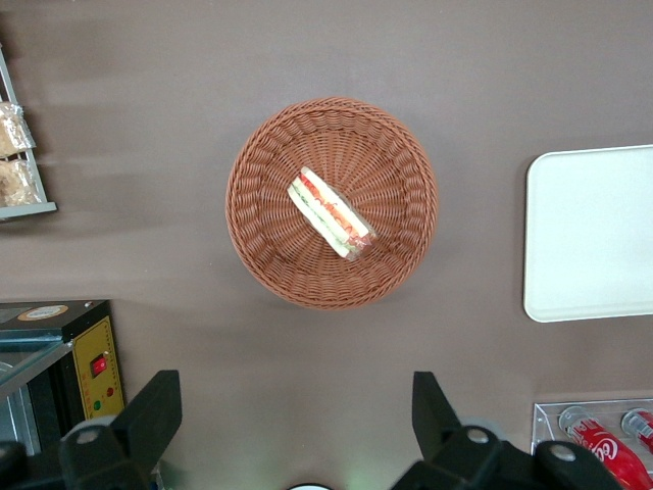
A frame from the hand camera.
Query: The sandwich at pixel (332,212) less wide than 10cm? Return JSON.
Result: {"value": true}
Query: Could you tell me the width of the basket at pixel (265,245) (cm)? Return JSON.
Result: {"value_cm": 29.0}
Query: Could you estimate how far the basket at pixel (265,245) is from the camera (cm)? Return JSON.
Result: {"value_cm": 59.8}
